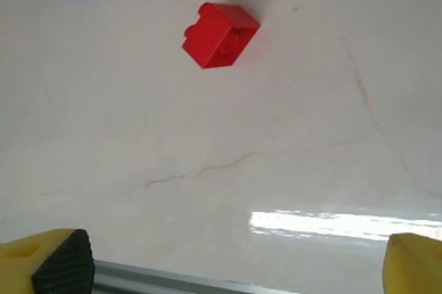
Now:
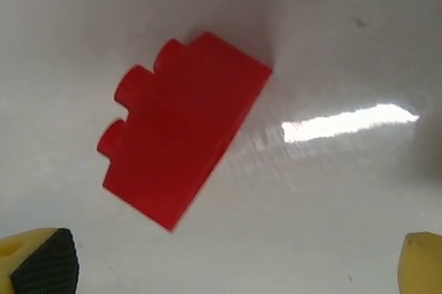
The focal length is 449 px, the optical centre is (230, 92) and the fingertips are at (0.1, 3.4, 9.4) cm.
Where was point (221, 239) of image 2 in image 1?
[220, 113]
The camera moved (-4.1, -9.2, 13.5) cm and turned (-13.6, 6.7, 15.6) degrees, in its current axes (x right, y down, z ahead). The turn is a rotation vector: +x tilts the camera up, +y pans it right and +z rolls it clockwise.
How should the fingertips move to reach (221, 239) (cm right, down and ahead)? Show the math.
In image 1: (220, 113)
Lens distortion: small
With the camera's turn undone = (220, 113) rotated by (13.6, -6.7, -15.6) degrees = (158, 16)
Disparity in y = 16 - 239 = -223 px
Pixels from centre = 16 - 92 = -76 px
Depth = (focal length * move down - pixels from centre * move ahead) / disparity = (449 * (-9.2) - (-76) * 13.5) / (-223) = (-4130.8 - (-1026)) / (-223) = -3104.8 / (-223) = 13.9 cm
Right of the camera = (x - centre x) * depth / focal length = (221 - 230) * 13.9 / 449 = -0.3 cm
Down from the camera = (y - centre y) * depth / focal length = (239 - 92) * 13.9 / 449 = 4.6 cm
Offset = (right, down, depth) - fingertips = (-0.3, 4.6, 13.9) - (0.1, 3.4, 9.4) = (-0.4, 1.2, 4.5) cm
If I closed now, would that point be between the fingertips? no
